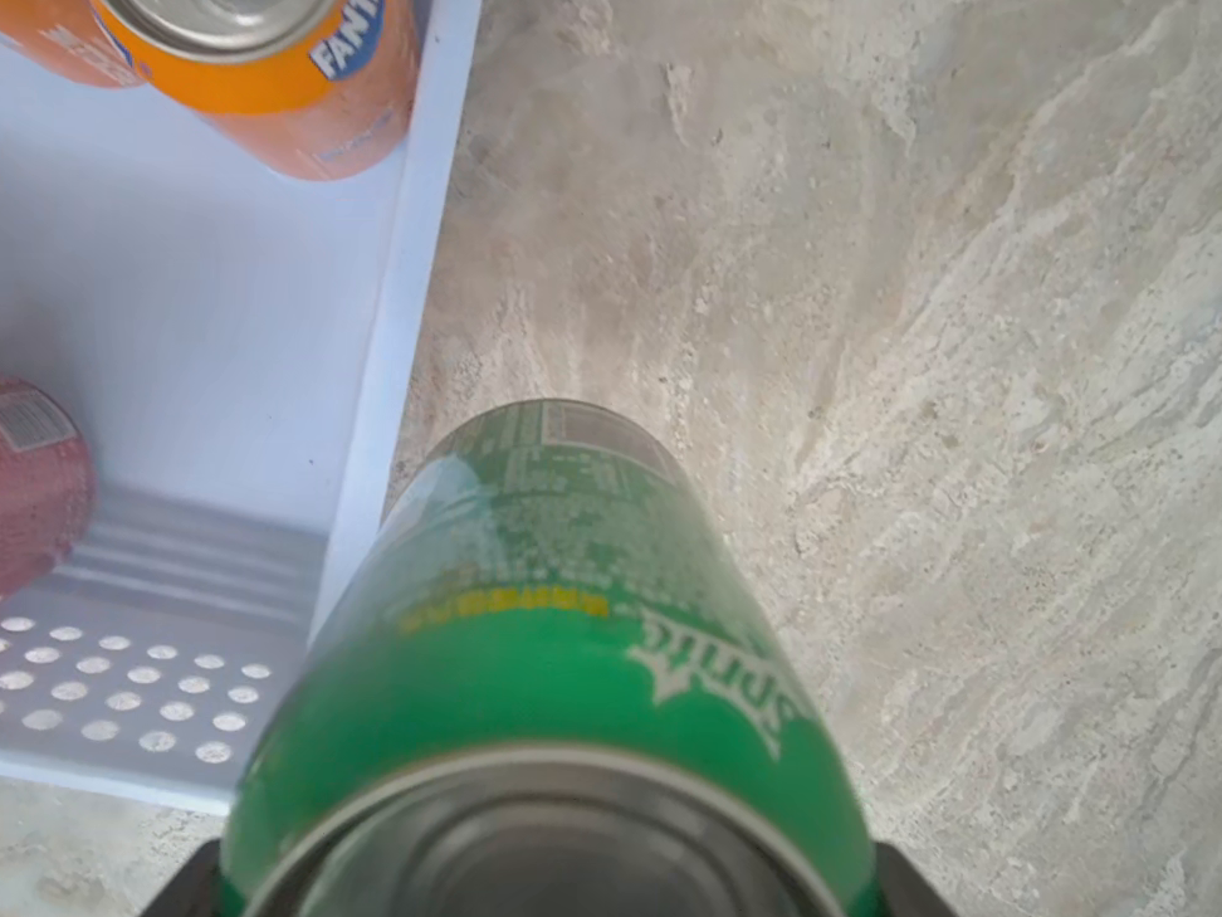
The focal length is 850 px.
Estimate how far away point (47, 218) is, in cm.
27.1
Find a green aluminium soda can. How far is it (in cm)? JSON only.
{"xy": [556, 866], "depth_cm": 6.9}
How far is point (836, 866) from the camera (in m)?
0.07
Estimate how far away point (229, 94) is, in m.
0.17
